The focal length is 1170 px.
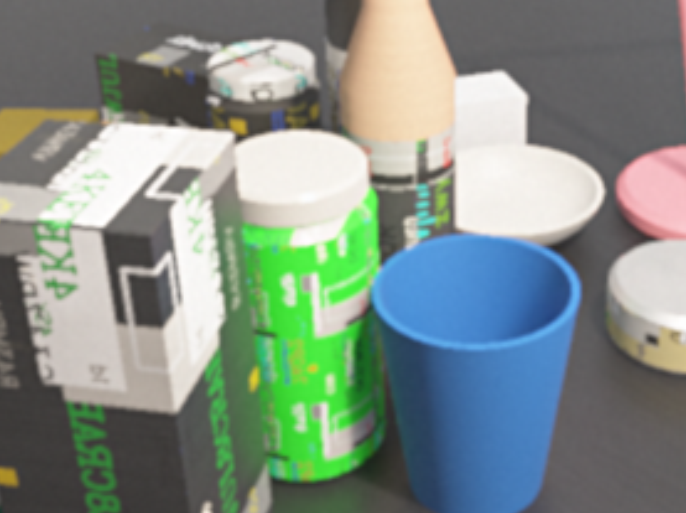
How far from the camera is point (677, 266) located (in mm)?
619

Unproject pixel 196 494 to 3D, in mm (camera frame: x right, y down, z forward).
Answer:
(-51, 84, 433)

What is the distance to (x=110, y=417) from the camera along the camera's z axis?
0.415m

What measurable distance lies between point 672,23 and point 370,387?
63.0 cm

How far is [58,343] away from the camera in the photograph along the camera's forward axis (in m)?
0.403

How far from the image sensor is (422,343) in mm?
463

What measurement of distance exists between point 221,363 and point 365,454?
0.428ft

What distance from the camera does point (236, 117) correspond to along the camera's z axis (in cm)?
69.2

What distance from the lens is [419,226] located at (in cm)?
61.2

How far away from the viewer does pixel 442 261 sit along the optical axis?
1.737ft

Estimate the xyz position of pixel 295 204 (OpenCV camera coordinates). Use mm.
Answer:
(-18, -21, 472)

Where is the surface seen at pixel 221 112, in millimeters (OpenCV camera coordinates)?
(-71, -85, 697)

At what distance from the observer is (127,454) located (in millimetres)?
422

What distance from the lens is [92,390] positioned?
410mm
